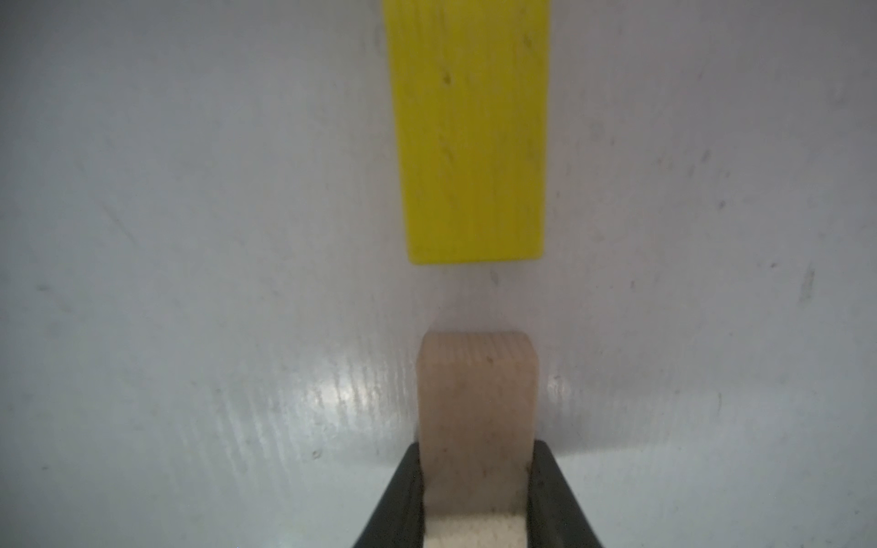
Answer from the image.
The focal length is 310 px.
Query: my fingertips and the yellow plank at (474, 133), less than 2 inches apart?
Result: no
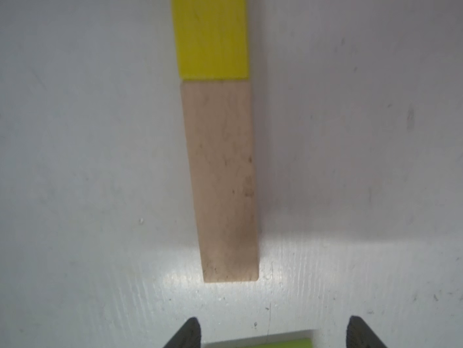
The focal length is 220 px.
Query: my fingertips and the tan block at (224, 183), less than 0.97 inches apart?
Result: no
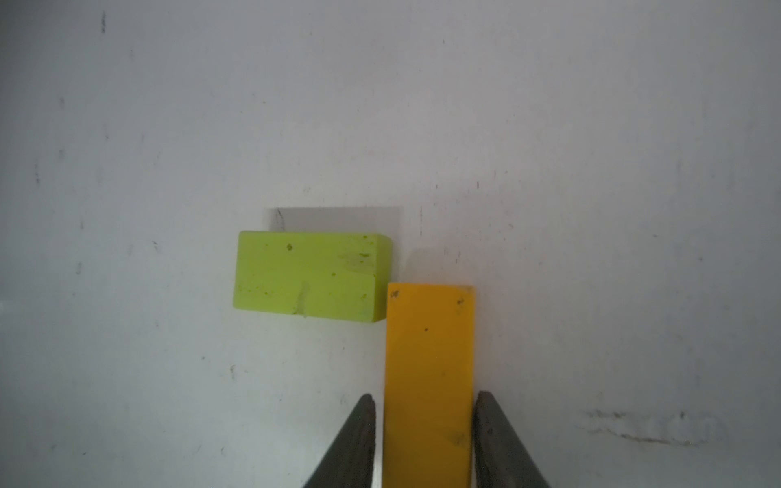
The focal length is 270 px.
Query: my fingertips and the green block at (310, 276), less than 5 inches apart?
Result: yes
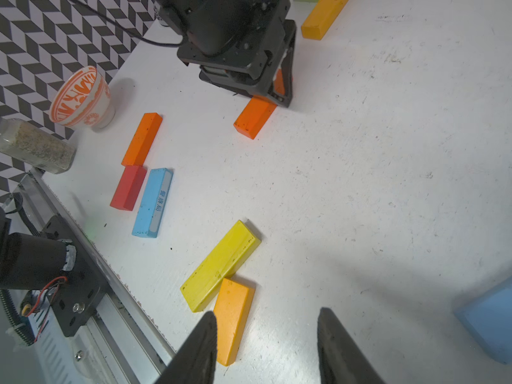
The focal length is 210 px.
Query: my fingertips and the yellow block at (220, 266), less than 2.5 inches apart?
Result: no
